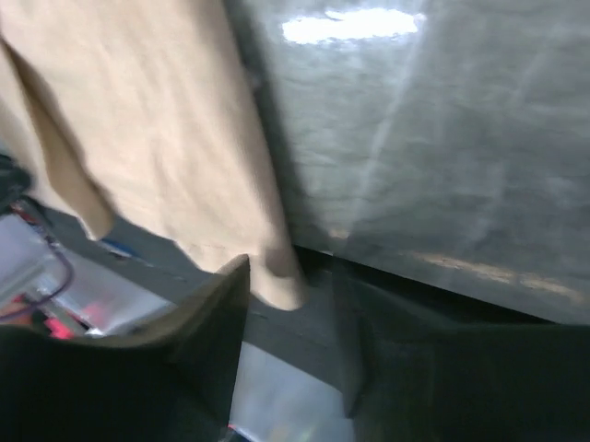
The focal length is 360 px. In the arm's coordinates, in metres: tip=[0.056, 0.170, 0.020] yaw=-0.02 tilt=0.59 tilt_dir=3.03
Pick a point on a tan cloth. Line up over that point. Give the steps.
Tan cloth: pixel (127, 112)
Going straight down, the gripper lands at: (290, 262)
Offset right in the picture ≈ -0.092 m
Offset up in the picture ≈ 0.037 m
Picture right, in the arm's axes = (cos(yaw), sin(yaw)) = (cos(-0.02), sin(-0.02)) = (1.000, -0.020)
Picture up, in the arm's axes = (-sin(yaw), cos(yaw)) = (0.020, 1.000)
Move = offset right × picture right + offset up × picture up = -0.092 × (1.000, -0.020) + 0.037 × (0.020, 1.000) = (-0.091, 0.039) m
Target = tip + move = (0.056, 0.170) + (-0.091, 0.039) = (-0.035, 0.209) m
Distance to move = √((-0.091)² + 0.039²) = 0.099 m
Lined up already (within 0.02 m)? 0.099 ≥ 0.02, so no
